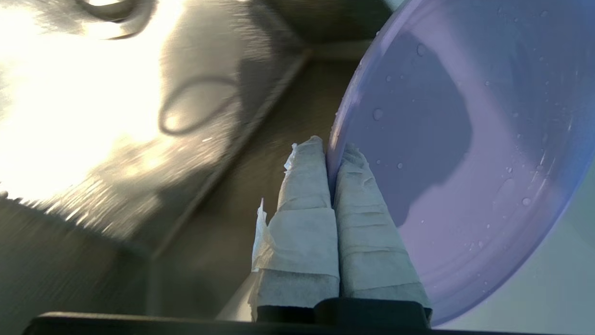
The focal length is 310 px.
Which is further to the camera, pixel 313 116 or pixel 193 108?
pixel 193 108

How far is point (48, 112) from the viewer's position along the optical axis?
0.358 meters

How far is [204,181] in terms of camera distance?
0.446m

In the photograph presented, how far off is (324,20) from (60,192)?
0.382 meters

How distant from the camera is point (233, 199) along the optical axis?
37.3 cm

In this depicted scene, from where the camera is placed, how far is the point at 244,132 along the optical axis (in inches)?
17.50

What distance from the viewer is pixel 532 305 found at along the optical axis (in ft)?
0.917

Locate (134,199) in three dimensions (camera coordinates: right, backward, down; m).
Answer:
(-0.223, -0.418, 0.044)

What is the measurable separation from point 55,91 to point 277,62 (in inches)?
10.66

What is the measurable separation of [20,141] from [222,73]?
24.9 cm

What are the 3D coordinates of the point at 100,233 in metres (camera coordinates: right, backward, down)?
(-0.264, -0.410, 0.088)

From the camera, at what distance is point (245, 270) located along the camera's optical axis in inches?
11.13

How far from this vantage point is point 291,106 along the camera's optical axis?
38.0 centimetres

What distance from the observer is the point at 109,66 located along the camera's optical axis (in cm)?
36.6

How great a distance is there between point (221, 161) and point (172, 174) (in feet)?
0.223

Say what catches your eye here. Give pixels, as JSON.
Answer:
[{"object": "plate", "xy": [469, 138]}]
